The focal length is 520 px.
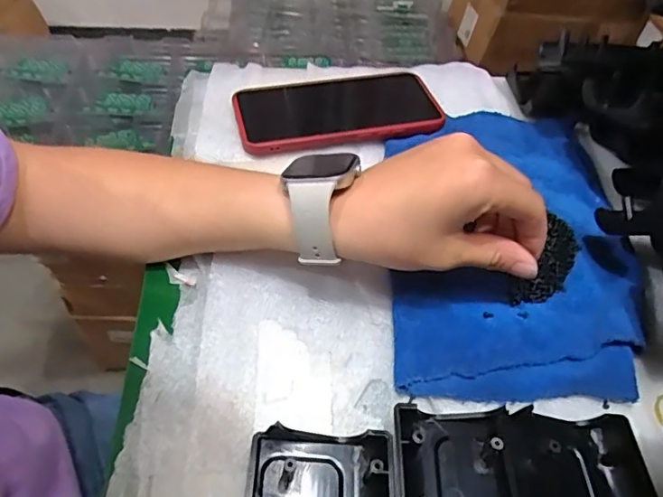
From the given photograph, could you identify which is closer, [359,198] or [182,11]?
[359,198]

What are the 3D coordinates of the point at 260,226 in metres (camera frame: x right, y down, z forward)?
(-0.040, -0.012, 0.294)

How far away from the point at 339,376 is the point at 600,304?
171mm

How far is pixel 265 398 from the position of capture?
0.934 feet

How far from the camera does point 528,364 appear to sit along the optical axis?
29.9cm

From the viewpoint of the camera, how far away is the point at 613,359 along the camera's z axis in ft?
0.974

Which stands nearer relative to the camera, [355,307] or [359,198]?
[359,198]

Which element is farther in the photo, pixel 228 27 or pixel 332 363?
pixel 228 27

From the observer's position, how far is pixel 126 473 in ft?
0.858

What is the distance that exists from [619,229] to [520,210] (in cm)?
9.9

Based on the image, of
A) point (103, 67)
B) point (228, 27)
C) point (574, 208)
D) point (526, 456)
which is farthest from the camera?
point (228, 27)

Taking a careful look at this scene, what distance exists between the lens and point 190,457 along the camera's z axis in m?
0.264

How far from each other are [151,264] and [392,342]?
16.2 centimetres

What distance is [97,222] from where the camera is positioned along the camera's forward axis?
318 mm

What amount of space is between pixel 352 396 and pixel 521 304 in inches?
4.85

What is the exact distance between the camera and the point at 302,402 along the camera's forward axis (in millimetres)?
283

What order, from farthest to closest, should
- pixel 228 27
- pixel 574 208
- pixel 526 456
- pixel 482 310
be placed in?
1. pixel 228 27
2. pixel 574 208
3. pixel 482 310
4. pixel 526 456

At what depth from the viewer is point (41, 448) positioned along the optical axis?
1.259 feet

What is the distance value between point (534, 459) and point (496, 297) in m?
0.101

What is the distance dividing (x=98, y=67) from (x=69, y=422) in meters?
0.678

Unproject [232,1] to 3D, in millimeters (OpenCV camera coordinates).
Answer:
(-288, -719, 1526)

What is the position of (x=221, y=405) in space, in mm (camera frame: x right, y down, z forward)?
(-58, 83, 279)

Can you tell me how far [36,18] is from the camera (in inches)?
56.34
